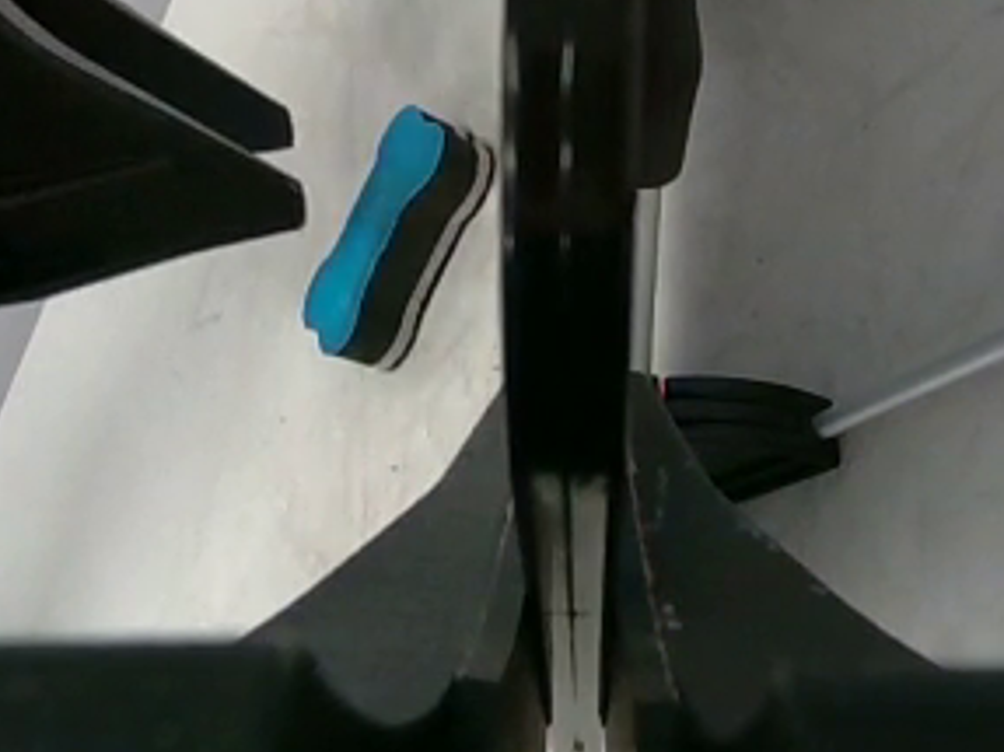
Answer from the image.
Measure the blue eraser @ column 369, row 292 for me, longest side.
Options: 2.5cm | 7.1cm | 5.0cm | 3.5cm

7.1cm

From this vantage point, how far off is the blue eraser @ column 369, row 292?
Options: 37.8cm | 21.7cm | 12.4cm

37.8cm

